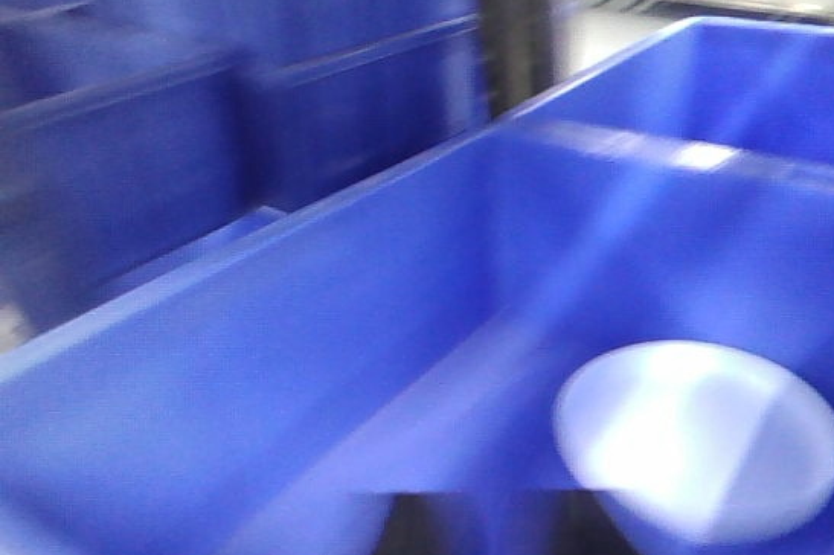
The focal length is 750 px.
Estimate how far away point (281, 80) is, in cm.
69.3
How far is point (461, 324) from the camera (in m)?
0.618
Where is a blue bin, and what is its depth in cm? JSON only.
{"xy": [305, 389], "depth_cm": 47.4}
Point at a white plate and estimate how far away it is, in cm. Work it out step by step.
Position in the image: (699, 438)
Opposite edges: (576, 372), (824, 504)
Span in pixels = sqrt((824 - 576)^2 + (504 - 372)^2) = 281 px
Physical span: about 17.3 cm
Depth = focal length * physical span / span in pixels = 750 * 17.3 / 281 = 46.2 cm
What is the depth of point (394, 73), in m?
0.808
